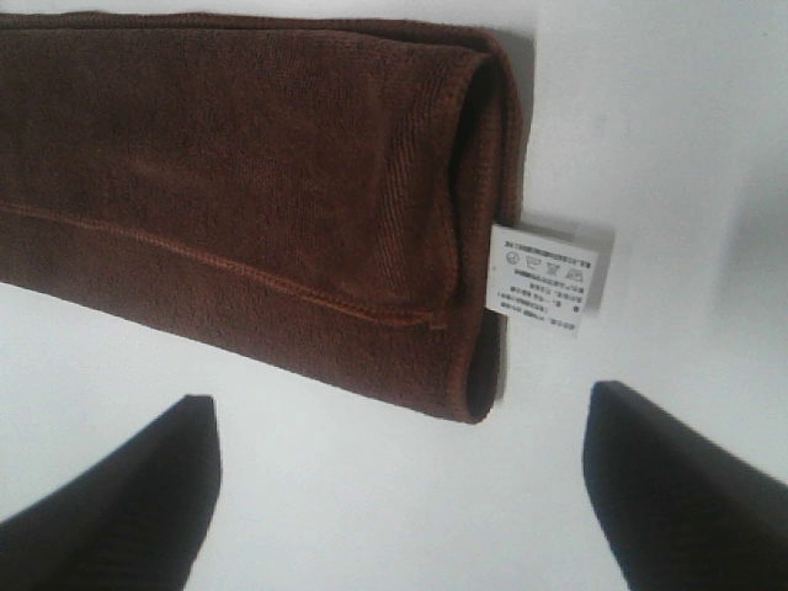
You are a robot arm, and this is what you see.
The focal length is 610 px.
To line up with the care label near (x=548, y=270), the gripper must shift right.
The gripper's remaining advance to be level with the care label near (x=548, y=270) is 5.7 centimeters.
